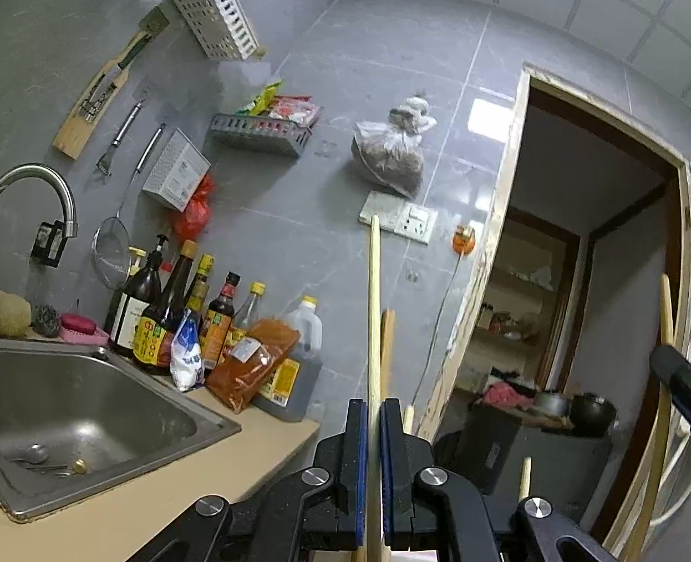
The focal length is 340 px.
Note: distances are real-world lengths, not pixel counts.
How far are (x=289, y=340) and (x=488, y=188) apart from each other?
0.593m

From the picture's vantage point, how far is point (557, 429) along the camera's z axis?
95.1cm

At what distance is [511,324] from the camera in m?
1.930

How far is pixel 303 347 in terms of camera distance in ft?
2.161

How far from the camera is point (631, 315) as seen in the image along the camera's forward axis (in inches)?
43.90

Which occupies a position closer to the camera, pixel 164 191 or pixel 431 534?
pixel 431 534

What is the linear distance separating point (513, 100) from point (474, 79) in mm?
135

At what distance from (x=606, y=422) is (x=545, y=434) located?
0.324 m

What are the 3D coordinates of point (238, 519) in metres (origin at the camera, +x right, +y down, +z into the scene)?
(-0.027, 0.056, 0.064)

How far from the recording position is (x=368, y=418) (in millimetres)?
112

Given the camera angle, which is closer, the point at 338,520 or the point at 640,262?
the point at 338,520

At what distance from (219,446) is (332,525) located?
0.413 meters

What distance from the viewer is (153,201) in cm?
70.8

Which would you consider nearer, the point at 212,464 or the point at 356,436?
the point at 356,436

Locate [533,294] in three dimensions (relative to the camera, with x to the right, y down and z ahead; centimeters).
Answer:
(121.1, 6.4, 196.3)

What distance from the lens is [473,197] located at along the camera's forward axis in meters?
0.775

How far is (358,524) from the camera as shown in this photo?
0.209 feet
